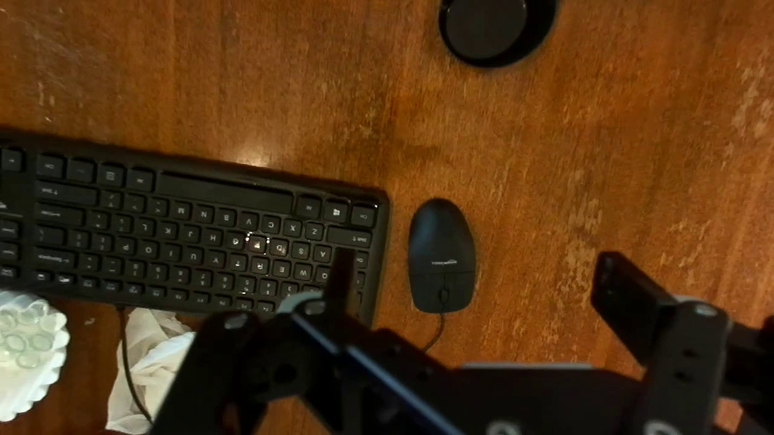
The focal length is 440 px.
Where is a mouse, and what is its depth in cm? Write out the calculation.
Location: (441, 248)
Edges: (442, 199), (442, 315)
Apparent size = 315 - 199 = 116 px
Real size: about 10.9 cm
Distance from the camera = focal length * real size / apparent size = 440 * 10.9 / 116 = 41.3 cm
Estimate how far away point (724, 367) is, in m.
0.089
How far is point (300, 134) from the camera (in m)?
0.383
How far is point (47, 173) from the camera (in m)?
0.362
